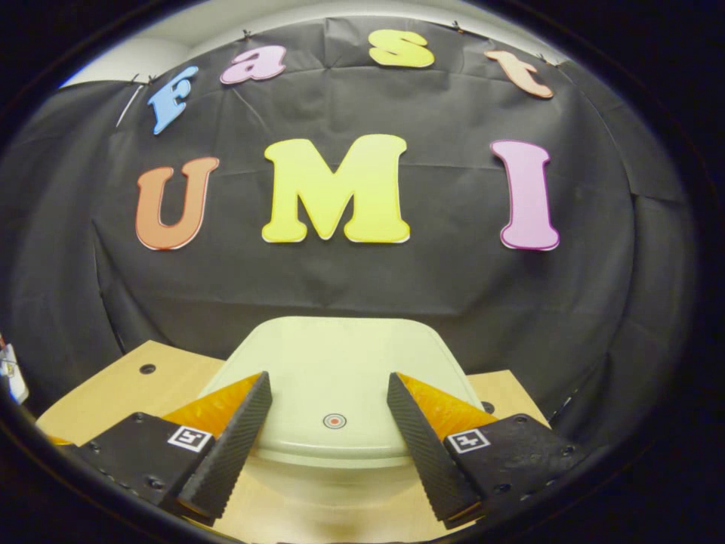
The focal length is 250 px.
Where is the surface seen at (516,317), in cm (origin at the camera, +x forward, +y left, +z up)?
(50.9, -39.3, -12.4)

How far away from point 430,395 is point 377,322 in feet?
0.53

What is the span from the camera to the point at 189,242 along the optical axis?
0.51 metres

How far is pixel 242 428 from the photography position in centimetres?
7.9

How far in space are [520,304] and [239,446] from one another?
0.62 meters

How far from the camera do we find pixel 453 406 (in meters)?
0.10

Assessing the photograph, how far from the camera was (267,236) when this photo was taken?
53.0 cm

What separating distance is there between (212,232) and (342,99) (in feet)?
1.70

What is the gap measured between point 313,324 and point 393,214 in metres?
0.35

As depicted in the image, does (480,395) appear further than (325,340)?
Yes

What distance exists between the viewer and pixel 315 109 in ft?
1.56

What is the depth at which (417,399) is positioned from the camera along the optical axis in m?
0.12

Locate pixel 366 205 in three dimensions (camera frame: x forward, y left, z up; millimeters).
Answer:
(511, -12, 166)

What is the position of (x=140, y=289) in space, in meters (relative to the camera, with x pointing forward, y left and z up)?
(0.518, 0.695, -0.057)

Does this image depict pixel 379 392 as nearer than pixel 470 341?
Yes

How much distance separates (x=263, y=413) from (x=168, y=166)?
0.78 m

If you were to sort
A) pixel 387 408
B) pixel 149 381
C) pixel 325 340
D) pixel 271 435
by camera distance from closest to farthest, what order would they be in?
pixel 271 435
pixel 387 408
pixel 325 340
pixel 149 381

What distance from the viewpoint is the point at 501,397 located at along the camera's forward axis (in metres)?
0.44

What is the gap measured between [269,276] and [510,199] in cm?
59.9

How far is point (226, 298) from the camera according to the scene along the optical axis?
54.3 centimetres

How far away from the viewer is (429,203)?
497mm

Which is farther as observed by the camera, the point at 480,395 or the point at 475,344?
the point at 475,344

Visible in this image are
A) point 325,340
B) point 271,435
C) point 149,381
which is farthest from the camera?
point 149,381
